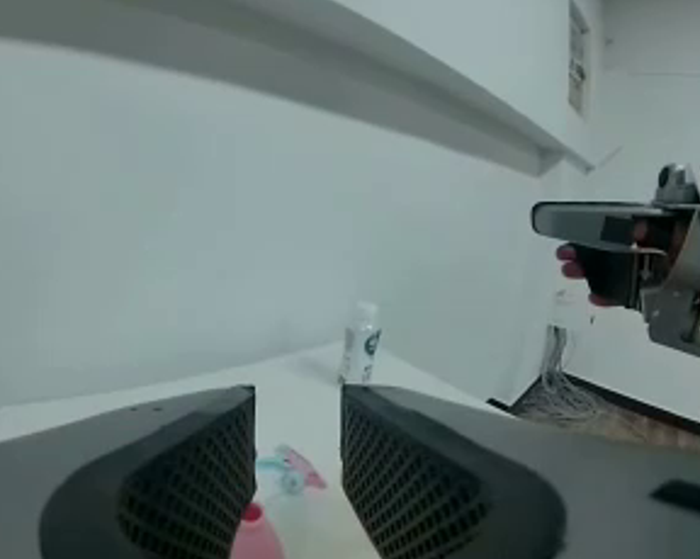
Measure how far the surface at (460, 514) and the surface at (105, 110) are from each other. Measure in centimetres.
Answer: About 64.8 centimeters apart.
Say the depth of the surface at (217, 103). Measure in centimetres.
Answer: 59.3 centimeters.
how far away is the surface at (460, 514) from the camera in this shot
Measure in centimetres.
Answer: That's 7.5 centimeters.
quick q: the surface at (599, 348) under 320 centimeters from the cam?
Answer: Yes
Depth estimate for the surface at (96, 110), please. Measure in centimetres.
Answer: 45.3 centimeters.
